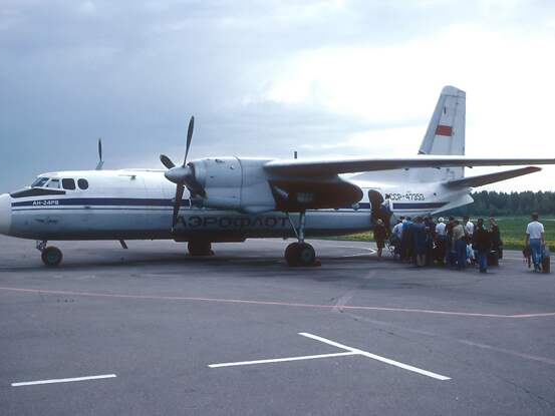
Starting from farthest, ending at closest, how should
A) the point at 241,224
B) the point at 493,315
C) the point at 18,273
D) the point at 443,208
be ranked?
the point at 443,208 → the point at 241,224 → the point at 18,273 → the point at 493,315

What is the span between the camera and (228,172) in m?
20.8

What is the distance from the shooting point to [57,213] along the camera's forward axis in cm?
2013

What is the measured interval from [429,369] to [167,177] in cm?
1511

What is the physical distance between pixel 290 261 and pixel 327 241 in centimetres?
2225

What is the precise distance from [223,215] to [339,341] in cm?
1475

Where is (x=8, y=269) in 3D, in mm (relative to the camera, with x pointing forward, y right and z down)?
(19851, -9009, 2051)

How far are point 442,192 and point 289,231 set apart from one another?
25.5 ft

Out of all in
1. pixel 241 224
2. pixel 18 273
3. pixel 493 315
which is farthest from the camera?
pixel 241 224

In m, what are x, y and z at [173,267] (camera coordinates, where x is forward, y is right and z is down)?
(20.95, -3.69, 2.09)

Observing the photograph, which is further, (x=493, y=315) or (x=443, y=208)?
(x=443, y=208)

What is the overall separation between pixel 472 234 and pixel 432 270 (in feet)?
9.76

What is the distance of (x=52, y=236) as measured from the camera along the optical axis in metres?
20.2

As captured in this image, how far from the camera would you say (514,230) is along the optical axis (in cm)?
6599

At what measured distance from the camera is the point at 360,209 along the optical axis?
25.7 metres

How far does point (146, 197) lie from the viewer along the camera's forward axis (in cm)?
2172

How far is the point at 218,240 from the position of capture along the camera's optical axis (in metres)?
23.8

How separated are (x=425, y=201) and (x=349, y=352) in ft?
65.7

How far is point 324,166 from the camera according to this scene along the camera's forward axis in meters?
20.8

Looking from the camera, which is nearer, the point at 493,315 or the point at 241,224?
the point at 493,315

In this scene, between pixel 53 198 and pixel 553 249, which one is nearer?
pixel 53 198

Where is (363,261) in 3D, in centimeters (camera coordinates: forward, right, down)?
(2454, 358, 221)

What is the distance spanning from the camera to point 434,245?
22.8 m
